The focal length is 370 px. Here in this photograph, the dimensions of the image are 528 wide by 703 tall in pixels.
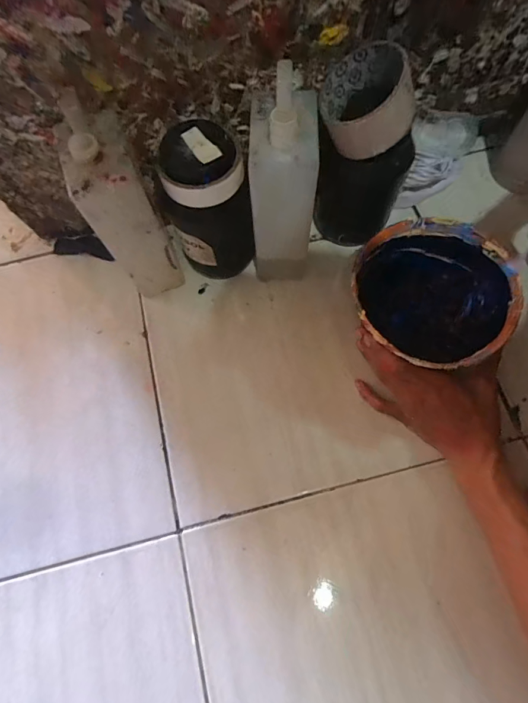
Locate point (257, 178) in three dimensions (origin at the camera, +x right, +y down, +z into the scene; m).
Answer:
(-0.006, -0.159, 0.341)

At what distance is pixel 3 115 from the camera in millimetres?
346

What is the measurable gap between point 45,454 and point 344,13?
1.768 ft

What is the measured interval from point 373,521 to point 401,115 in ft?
1.33

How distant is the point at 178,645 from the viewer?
37.4 centimetres

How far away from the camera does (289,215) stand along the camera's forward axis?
38.1 cm

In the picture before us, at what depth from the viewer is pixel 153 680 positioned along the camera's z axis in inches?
14.33

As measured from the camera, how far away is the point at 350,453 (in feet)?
1.39

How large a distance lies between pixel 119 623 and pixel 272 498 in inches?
7.87

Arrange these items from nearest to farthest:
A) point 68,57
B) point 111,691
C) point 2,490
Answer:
point 68,57 < point 111,691 < point 2,490

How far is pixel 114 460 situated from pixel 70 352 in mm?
152

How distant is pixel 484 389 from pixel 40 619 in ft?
1.70

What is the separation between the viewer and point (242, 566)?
39.3 centimetres

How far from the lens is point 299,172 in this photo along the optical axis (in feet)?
1.06

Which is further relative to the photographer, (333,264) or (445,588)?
(333,264)

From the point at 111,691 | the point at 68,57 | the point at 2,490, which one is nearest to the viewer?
the point at 68,57

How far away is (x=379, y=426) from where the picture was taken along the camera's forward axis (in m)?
0.43

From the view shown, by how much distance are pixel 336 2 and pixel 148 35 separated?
0.16 metres

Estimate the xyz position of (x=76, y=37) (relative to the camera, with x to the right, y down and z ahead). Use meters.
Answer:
(-0.150, -0.250, 0.295)

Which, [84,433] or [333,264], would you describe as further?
[333,264]

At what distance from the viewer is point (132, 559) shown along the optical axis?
0.40 m

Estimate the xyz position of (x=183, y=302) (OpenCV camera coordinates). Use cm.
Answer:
(-10.7, -6.5, 49.1)
